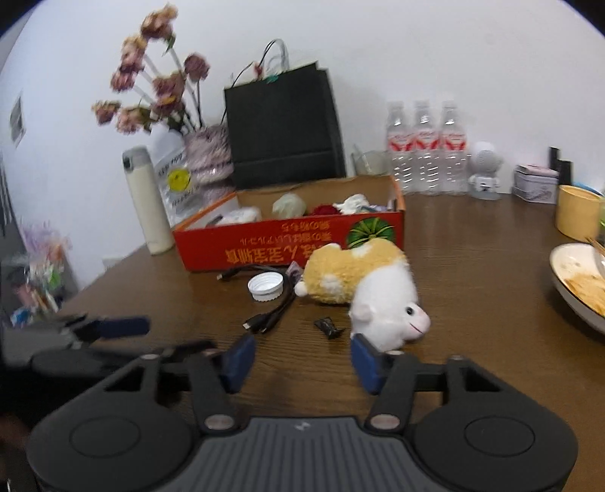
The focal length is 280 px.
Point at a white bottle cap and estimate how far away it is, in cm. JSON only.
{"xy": [265, 286], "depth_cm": 31.1}
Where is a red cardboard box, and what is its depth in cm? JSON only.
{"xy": [264, 249], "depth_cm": 36.0}
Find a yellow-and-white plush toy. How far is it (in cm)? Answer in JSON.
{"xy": [362, 284], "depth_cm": 23.5}
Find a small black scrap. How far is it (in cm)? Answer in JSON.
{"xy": [329, 327], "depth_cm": 24.4}
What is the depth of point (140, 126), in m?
0.536
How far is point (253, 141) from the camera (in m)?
0.587
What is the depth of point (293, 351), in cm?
23.5
